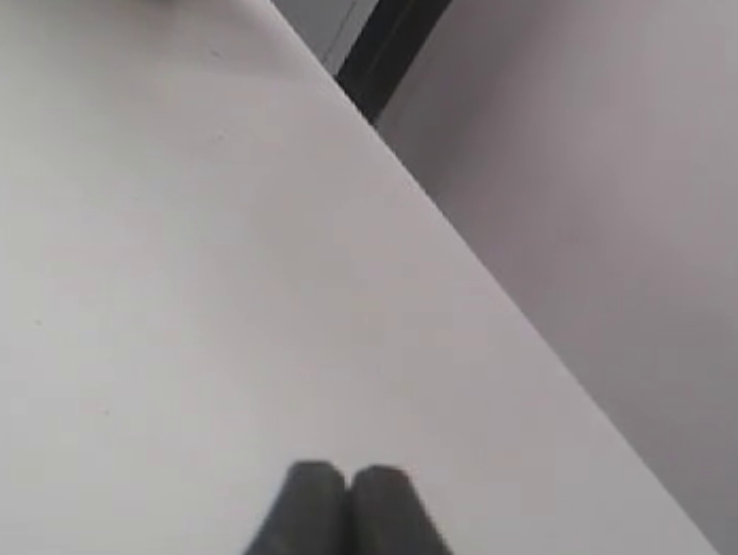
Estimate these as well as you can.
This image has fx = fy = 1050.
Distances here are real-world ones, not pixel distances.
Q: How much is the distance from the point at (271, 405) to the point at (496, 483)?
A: ~117 millimeters.
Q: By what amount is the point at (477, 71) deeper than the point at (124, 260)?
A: ~754 millimeters.
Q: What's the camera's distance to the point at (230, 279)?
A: ~503 millimeters.
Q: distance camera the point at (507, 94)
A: ~1196 millimeters.
